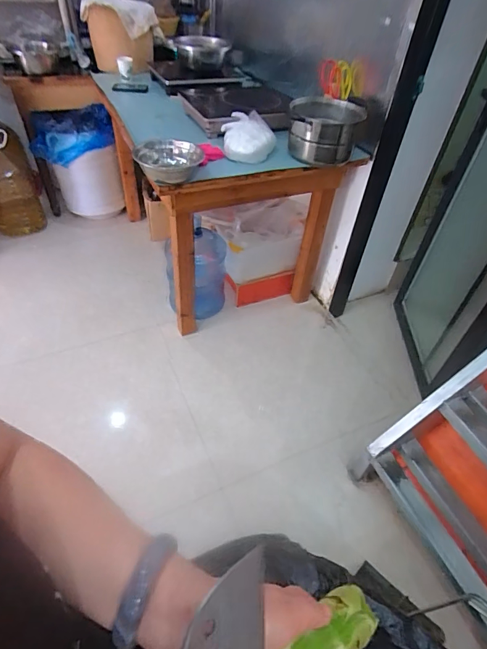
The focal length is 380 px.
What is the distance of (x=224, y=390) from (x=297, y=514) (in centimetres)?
53.5

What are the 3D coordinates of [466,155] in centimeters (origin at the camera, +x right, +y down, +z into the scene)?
(91.2, -69.0, 152.2)

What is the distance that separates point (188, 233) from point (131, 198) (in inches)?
42.96

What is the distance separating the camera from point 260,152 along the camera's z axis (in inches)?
51.27

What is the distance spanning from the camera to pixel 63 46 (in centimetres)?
201.7

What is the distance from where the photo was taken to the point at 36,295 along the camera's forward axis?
1921mm

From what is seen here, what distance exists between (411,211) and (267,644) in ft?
6.055

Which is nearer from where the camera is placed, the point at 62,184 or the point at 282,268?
the point at 282,268

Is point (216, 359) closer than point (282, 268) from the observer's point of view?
Yes

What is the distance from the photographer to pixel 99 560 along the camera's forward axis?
10.90 inches

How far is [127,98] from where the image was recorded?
1.820 metres

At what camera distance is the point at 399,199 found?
171.2cm

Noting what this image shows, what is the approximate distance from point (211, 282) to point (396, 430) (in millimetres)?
1046

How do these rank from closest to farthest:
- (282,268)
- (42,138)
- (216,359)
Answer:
(216,359), (282,268), (42,138)

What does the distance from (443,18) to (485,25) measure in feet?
0.882

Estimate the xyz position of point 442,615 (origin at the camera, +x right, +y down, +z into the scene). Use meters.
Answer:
(0.586, 0.855, 1.138)

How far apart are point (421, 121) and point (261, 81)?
3.109 ft

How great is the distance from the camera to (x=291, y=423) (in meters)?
1.518

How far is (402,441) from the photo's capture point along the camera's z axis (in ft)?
4.014

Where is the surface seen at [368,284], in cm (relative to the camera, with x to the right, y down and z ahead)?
(68.5, -22.1, 207.9)

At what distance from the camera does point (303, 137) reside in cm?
130.6

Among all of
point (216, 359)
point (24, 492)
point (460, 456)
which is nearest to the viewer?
point (24, 492)

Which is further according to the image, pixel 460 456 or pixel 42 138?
pixel 42 138
